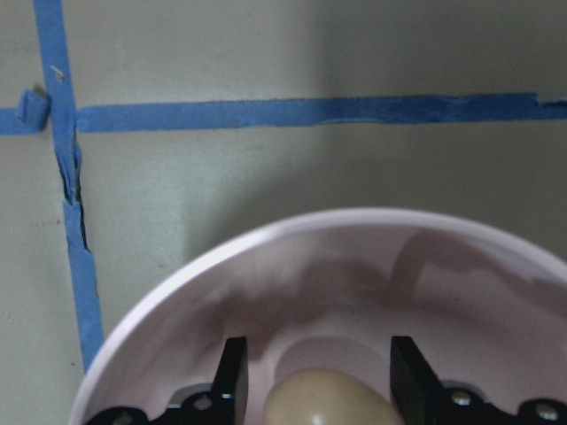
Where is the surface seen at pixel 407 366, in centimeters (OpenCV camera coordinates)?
(3.9, 4.9, 13.3)

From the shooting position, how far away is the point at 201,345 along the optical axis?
0.169 metres

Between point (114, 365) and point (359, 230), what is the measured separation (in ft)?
0.381

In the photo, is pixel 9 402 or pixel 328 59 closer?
pixel 328 59

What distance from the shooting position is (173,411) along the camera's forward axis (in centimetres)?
11.0

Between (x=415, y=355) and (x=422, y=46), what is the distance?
4.28 inches

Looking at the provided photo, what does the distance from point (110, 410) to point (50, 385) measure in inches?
3.57

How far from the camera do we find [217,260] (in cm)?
16.3

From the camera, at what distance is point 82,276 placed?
0.165 m

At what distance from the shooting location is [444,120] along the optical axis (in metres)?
0.154

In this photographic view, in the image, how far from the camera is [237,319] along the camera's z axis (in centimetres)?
16.7

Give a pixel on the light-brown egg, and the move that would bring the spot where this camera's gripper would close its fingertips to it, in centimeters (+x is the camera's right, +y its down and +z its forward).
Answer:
[328, 403], offset (0.3, 1.0, -1.3)

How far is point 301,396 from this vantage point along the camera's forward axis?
0.149 metres

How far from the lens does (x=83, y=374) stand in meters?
0.173

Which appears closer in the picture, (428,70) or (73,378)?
(428,70)

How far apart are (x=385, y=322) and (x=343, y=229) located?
0.141 feet

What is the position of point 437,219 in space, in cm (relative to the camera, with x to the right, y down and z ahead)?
(5.9, 0.2, 16.0)
